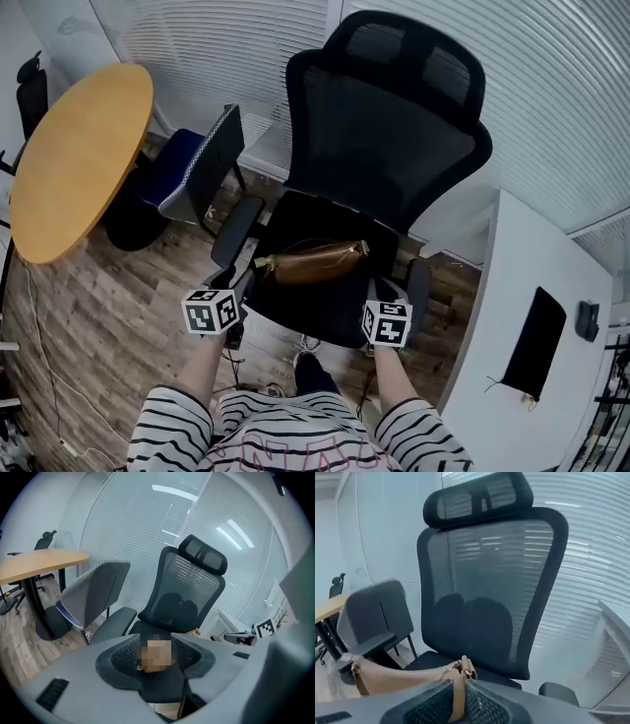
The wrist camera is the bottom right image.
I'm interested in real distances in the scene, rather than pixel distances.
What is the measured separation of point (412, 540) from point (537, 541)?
65.3 cm

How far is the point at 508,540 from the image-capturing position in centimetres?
32.7

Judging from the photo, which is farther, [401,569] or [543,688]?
[401,569]

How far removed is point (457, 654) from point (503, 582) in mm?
338

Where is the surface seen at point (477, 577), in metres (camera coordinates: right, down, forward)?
(0.016, -0.063, 0.373)

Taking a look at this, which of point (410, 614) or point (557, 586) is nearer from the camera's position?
point (557, 586)

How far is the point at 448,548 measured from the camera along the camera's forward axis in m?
0.417

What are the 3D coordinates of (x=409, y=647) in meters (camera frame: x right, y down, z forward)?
(-0.690, 0.531, 1.086)

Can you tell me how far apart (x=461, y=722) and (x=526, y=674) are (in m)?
0.262

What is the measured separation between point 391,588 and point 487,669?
588 mm

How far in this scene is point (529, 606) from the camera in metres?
0.308

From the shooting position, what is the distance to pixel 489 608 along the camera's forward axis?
1.175ft

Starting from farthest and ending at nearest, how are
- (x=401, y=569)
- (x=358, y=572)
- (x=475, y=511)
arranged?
(x=358, y=572)
(x=401, y=569)
(x=475, y=511)

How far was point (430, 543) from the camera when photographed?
44.7 centimetres

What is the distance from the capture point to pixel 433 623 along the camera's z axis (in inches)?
18.03

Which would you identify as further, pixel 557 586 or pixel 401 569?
pixel 401 569

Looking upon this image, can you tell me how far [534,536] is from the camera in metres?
0.296

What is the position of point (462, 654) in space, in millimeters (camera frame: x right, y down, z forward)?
(-40, 232, 443)

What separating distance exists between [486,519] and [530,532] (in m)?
0.139

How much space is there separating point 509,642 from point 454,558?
0.328m

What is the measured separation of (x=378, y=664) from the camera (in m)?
0.315

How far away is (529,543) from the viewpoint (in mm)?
303

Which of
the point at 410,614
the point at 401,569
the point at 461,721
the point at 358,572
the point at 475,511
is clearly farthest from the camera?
the point at 358,572
